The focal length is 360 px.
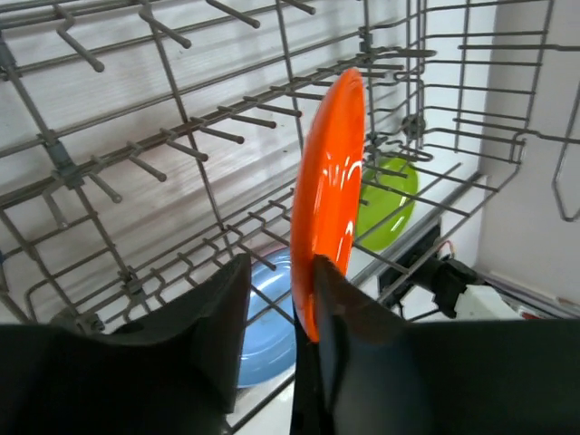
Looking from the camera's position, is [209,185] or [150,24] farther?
[209,185]

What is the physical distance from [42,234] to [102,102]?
108 mm

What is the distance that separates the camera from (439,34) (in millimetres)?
479

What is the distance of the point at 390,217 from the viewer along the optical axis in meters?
0.516

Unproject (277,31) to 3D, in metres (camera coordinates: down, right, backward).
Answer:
(-0.176, -0.014, -0.324)

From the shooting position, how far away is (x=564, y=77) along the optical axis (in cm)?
59.3

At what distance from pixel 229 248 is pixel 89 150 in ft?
0.552

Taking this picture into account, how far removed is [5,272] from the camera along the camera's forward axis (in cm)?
25.6

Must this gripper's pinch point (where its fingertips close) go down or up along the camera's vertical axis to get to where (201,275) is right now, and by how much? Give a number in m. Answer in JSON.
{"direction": "down", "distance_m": 0.040}

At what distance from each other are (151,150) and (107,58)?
0.073 metres

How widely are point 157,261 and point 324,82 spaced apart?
24.8 centimetres

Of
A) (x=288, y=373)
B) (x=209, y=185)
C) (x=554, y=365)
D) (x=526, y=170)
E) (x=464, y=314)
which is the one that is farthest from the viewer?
(x=526, y=170)

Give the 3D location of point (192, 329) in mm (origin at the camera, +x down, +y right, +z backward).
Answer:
(23, -21, -75)

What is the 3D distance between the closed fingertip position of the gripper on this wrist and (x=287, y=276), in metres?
0.299

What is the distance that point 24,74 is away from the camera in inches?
8.75

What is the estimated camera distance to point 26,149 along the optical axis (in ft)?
0.778

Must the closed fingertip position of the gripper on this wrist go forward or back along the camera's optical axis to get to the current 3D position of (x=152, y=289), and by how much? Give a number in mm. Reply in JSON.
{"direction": "back", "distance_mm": 47}

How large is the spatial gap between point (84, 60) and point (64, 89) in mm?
24

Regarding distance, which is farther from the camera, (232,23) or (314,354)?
(232,23)

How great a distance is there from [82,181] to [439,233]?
0.654 metres

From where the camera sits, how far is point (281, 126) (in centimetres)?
37.1

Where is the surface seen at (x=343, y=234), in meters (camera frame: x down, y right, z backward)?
(0.008, 0.033, -0.236)

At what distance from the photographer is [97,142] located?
263 mm

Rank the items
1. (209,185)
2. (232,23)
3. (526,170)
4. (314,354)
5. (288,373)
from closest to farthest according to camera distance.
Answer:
(314,354) → (232,23) → (209,185) → (288,373) → (526,170)

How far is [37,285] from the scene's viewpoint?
10.70 inches

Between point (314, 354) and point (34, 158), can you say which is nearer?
point (314, 354)

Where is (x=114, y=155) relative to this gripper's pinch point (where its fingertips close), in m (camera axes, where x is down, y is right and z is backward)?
(-0.067, -0.130, -0.119)
